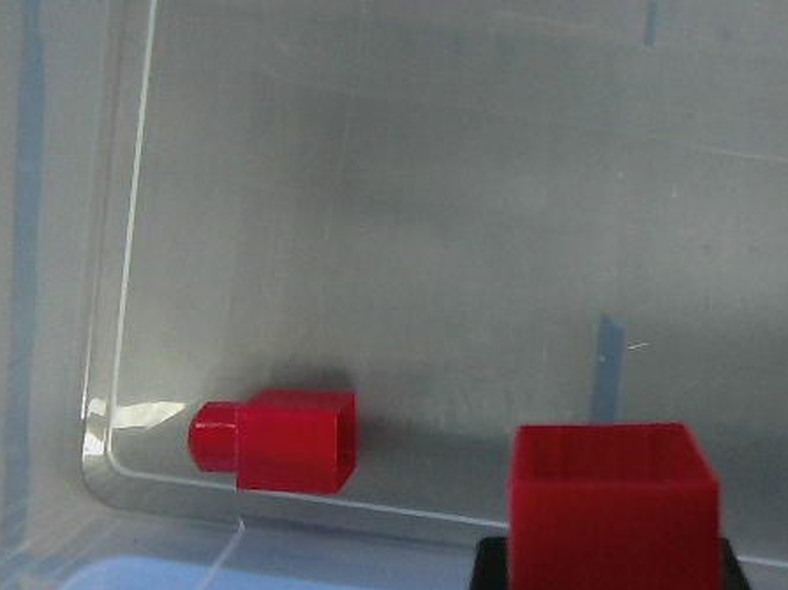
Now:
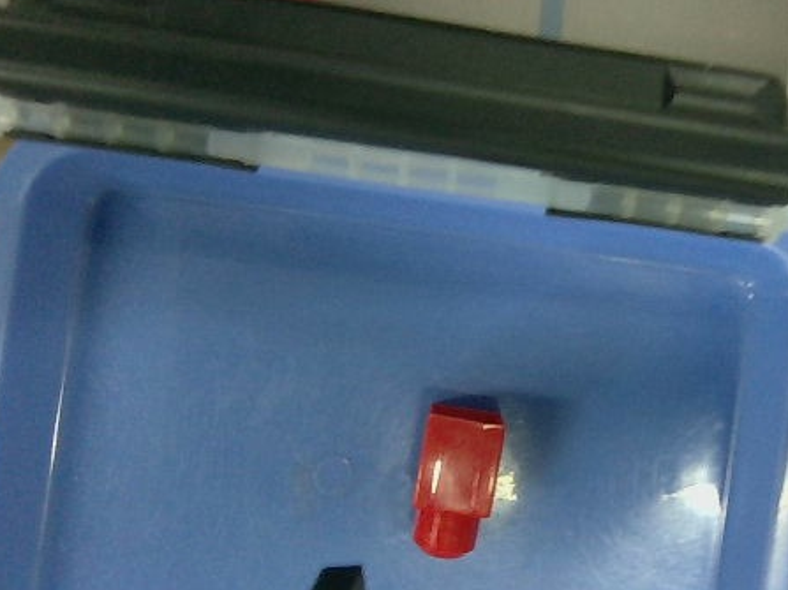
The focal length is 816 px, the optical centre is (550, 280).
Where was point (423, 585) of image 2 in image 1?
out of view
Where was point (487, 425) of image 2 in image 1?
out of view
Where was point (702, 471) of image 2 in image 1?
out of view
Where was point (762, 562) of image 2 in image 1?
out of view
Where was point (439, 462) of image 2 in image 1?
out of view
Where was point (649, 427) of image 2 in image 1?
out of view
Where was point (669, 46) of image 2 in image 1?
[736, 434]
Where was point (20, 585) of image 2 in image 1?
out of view
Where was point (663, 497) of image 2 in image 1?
out of view
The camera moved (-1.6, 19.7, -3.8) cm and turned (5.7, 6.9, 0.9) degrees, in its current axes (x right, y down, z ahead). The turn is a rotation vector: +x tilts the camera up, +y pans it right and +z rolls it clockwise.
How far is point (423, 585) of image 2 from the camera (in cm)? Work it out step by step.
Match in image 1: out of view, so can't triangulate
Depth by eye ≈ 34.7 cm
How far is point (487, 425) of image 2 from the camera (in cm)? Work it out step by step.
Match in image 1: out of view, so can't triangulate
Depth by eye ≈ 32.4 cm
